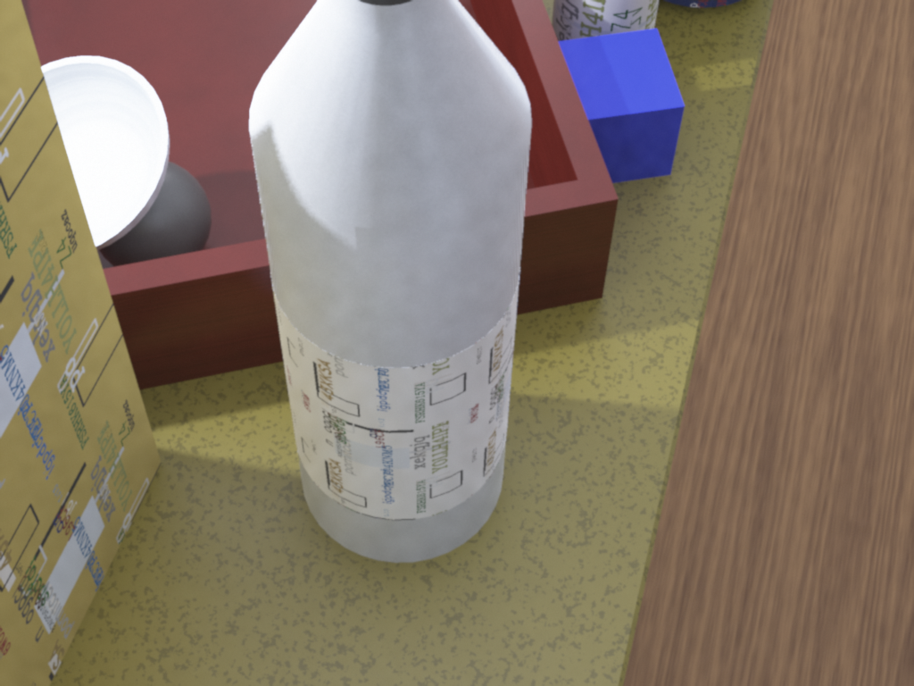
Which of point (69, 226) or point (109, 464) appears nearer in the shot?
point (69, 226)

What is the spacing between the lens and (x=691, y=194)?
768 millimetres

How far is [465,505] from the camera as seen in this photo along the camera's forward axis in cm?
63.4

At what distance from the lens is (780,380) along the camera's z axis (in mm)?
1529

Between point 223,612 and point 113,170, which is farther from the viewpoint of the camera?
point 113,170

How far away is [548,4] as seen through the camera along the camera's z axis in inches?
32.97

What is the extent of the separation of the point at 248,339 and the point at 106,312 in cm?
12.2

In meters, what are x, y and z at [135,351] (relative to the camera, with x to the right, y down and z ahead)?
(-0.139, 0.004, 0.678)

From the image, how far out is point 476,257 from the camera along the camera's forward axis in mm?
492

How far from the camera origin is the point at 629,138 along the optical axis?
2.442 feet

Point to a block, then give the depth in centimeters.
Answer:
[628,101], 73.3 centimeters

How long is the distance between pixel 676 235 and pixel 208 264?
0.235m

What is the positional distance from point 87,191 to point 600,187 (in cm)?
22.7

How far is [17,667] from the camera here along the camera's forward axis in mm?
589

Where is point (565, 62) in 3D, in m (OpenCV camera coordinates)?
(0.049, -0.128, 0.713)

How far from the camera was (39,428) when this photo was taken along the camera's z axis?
1.794 feet

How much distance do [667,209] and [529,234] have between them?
113 millimetres

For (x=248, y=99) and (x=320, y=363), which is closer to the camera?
(x=320, y=363)
